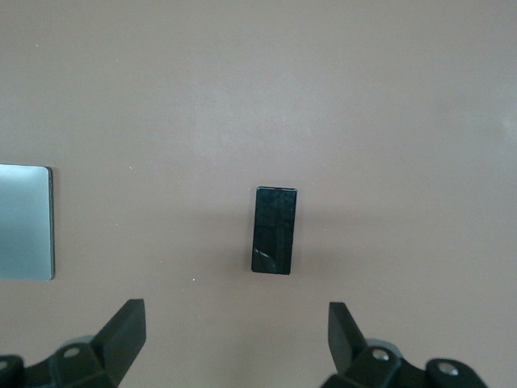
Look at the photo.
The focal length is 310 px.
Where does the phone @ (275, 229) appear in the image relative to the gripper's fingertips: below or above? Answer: above
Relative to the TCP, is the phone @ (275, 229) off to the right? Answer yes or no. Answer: yes
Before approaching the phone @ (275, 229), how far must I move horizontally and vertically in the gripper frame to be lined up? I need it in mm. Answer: 40 to the right / 48 down
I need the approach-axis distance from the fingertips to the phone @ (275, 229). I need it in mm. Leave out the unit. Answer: 392
